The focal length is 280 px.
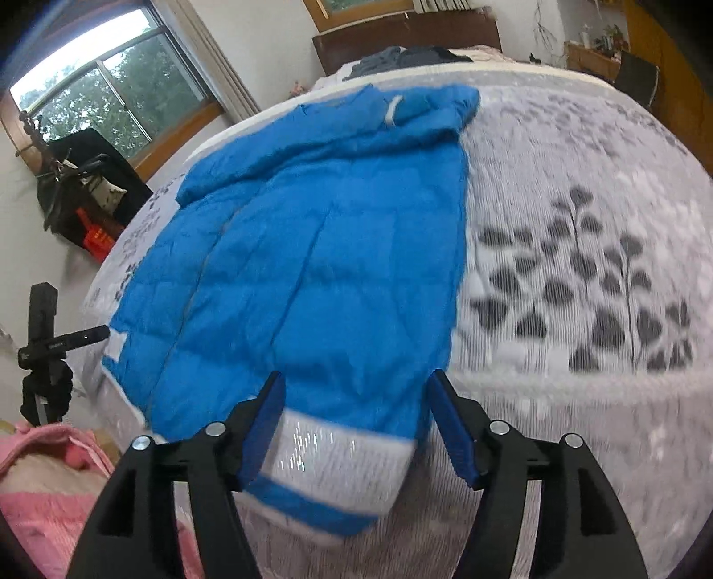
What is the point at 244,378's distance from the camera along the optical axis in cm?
16.6

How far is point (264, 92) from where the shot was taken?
1.957 m

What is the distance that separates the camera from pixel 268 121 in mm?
587

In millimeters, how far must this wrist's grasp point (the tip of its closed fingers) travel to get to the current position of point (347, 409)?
20

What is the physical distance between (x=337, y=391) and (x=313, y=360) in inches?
0.95

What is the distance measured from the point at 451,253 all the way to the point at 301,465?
0.150 m

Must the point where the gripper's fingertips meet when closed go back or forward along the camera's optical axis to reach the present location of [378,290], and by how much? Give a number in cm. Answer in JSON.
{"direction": "forward", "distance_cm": 3.3}

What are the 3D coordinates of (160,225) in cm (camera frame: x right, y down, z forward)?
(-42.4, -16.9, 46.0)

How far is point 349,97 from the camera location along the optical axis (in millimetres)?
422

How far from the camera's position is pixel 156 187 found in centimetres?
131.9

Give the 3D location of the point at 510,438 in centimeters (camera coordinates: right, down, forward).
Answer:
(4.7, 4.1, 6.7)

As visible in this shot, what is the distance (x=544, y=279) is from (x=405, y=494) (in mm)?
154

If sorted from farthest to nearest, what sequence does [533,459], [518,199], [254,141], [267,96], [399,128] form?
[267,96], [254,141], [399,128], [518,199], [533,459]

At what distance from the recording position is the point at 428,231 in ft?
0.569

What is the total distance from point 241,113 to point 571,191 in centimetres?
238.8

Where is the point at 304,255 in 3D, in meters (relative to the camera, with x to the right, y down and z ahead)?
(-0.039, -0.035, 0.196)

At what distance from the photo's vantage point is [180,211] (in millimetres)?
381

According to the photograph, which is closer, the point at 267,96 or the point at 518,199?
the point at 518,199

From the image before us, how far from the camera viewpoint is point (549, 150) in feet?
0.691

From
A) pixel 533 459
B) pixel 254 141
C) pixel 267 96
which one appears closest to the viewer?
pixel 533 459

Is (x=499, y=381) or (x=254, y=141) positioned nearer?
(x=499, y=381)

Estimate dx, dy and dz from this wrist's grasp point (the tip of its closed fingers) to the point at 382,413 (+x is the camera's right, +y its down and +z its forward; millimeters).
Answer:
(11, 18, -1)

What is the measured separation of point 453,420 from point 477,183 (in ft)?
0.685

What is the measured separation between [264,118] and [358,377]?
81.8 centimetres

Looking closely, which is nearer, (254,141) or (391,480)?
(391,480)

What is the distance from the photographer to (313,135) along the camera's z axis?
0.943ft

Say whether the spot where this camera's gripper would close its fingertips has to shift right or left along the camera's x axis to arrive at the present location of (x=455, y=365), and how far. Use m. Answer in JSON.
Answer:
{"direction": "right", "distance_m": 0.054}
